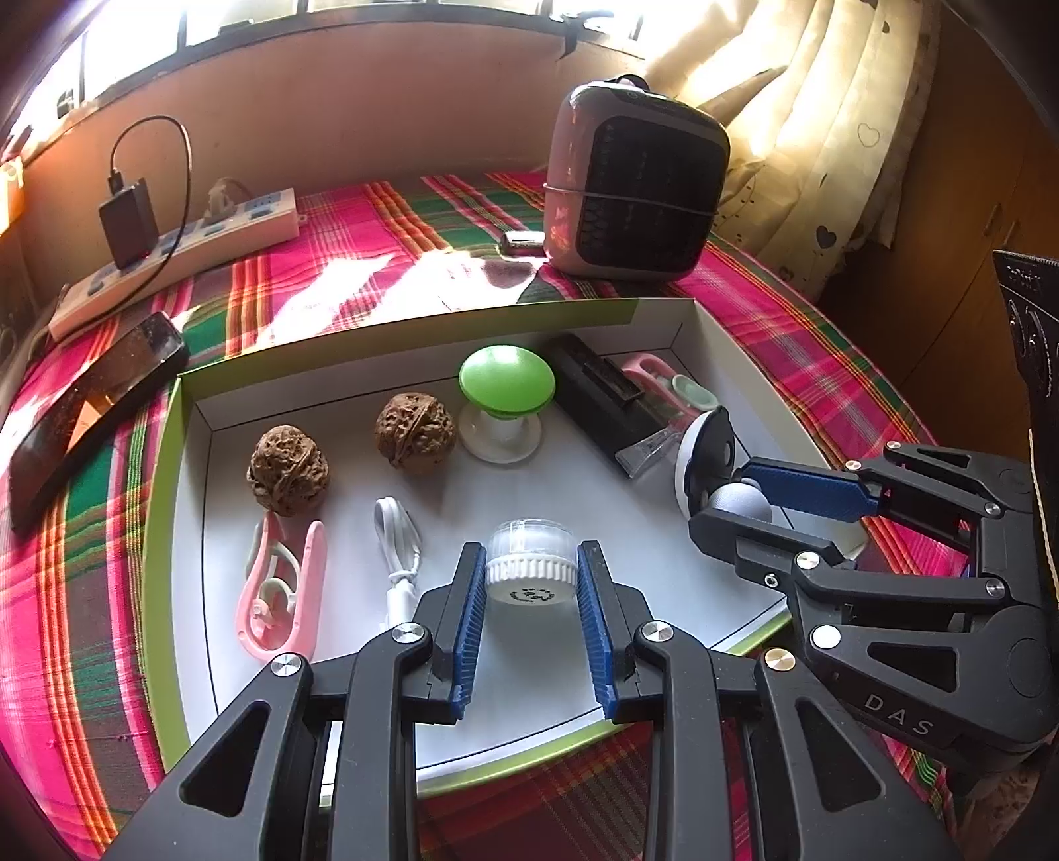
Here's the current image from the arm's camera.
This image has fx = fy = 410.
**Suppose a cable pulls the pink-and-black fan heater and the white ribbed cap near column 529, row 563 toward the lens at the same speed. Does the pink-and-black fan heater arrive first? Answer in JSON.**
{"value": "no"}

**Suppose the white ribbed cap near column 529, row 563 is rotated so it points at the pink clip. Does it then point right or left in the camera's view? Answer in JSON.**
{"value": "left"}

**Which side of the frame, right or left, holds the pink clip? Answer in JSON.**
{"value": "left"}

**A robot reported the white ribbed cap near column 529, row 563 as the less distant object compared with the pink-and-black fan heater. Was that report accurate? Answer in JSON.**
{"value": "yes"}

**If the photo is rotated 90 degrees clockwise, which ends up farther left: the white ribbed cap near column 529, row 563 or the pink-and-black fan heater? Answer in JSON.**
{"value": "the white ribbed cap"}

